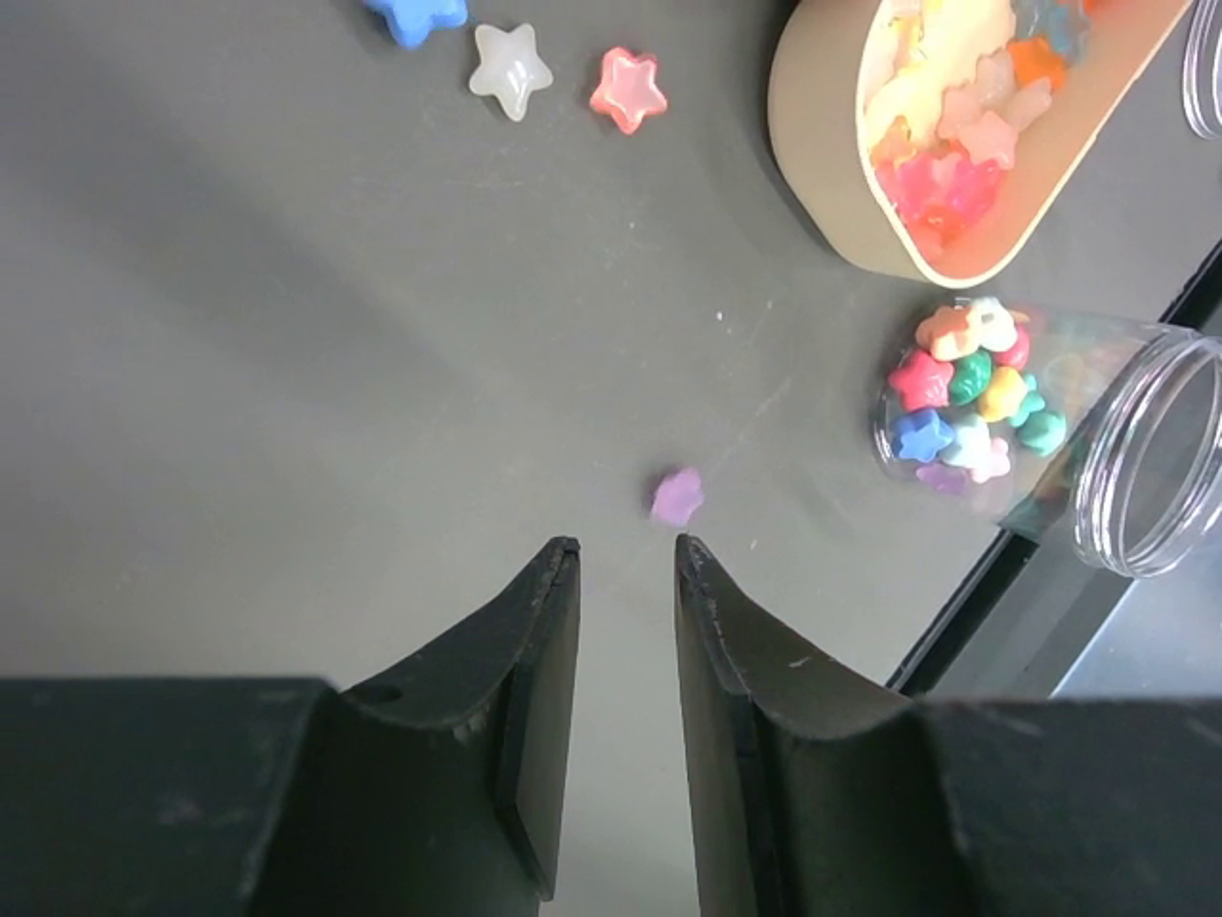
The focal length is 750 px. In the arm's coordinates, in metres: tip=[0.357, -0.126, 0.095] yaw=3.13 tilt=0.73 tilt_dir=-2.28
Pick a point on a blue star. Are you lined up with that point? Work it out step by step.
Blue star: at (923, 434)
Going straight down, the gripper lands at: (488, 447)
Error right in the image ≈ 0.170 m
Error up in the image ≈ -0.019 m
Image right, in the arm's axes = (cos(yaw), sin(yaw)) = (cos(3.13), sin(3.13)) = (-1.000, 0.012)
Image up, in the arm's axes = (-sin(yaw), cos(yaw)) = (-0.012, -1.000)
Move = error right × image right + error up × image up = 0.170 × (-1.000, 0.012) + (-0.019) × (-0.012, -1.000) = (-0.170, 0.021) m
Goal = tip + move = (0.357, -0.126) + (-0.170, 0.021) = (0.187, -0.105) m
Distance to move = √((-0.170)² + 0.021²) = 0.171 m
Lined up (within 0.02 m)? 0.171 ≥ 0.02, so no
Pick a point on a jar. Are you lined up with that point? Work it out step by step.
Jar: at (1072, 425)
Going straight down, the gripper lands at: (488, 447)
Error right in the image ≈ 0.176 m
Error up in the image ≈ -0.003 m
Image right, in the arm's axes = (cos(yaw), sin(yaw)) = (cos(3.13), sin(3.13)) = (-1.000, 0.012)
Image up, in the arm's axes = (-sin(yaw), cos(yaw)) = (-0.012, -1.000)
Move = error right × image right + error up × image up = 0.176 × (-1.000, 0.012) + (-0.003) × (-0.012, -1.000) = (-0.176, 0.005) m
Goal = tip + move = (0.357, -0.126) + (-0.176, 0.005) = (0.181, -0.121) m
Distance to move = √((-0.176)² + 0.005²) = 0.176 m
Lined up (within 0.02 m)? 0.176 ≥ 0.02, so no
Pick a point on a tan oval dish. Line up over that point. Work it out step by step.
Tan oval dish: at (825, 42)
Going straight down, the gripper lands at: (488, 447)
Error right in the image ≈ 0.093 m
Error up in the image ≈ 0.108 m
Image right, in the arm's axes = (cos(yaw), sin(yaw)) = (cos(3.13), sin(3.13)) = (-1.000, 0.012)
Image up, in the arm's axes = (-sin(yaw), cos(yaw)) = (-0.012, -1.000)
Move = error right × image right + error up × image up = 0.093 × (-1.000, 0.012) + 0.108 × (-0.012, -1.000) = (-0.094, -0.107) m
Goal = tip + move = (0.357, -0.126) + (-0.094, -0.107) = (0.263, -0.233) m
Distance to move = √((-0.094)² + (-0.107)²) = 0.142 m
Already lined up (within 0.02 m)? 0.142 ≥ 0.02, so no
